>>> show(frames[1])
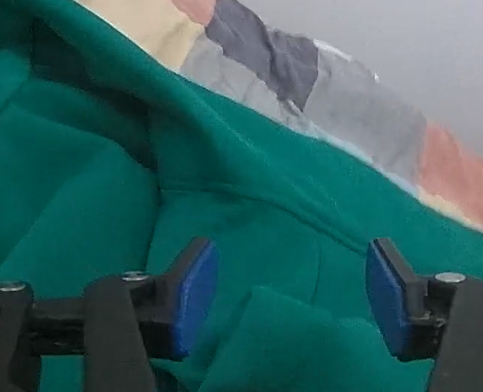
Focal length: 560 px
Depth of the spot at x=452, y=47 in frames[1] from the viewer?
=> Maybe 177 cm.
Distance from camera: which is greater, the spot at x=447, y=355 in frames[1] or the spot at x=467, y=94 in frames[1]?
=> The spot at x=467, y=94 in frames[1] sits farther back.
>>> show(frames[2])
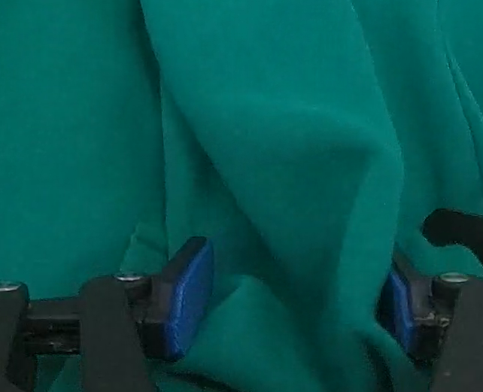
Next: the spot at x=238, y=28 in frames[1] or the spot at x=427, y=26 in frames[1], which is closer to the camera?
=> That would be the spot at x=238, y=28 in frames[1].
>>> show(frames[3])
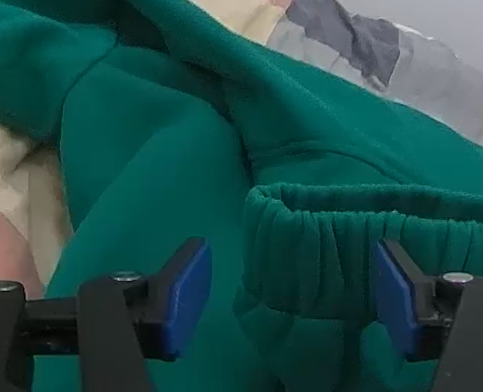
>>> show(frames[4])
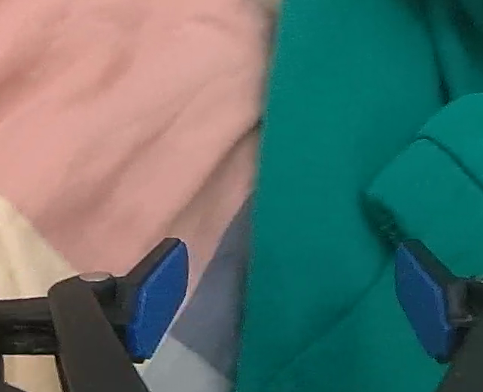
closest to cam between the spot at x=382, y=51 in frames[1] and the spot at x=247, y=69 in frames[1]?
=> Going with the spot at x=247, y=69 in frames[1].
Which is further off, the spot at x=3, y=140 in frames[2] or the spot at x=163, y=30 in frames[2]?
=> The spot at x=163, y=30 in frames[2], I'd say.
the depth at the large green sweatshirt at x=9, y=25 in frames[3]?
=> 29 cm from the camera.
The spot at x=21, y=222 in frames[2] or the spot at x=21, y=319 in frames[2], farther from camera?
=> Probably the spot at x=21, y=222 in frames[2].
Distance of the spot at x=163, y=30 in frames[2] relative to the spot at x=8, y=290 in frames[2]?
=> About 14 cm.
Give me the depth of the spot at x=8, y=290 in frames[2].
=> 10 cm, roughly.
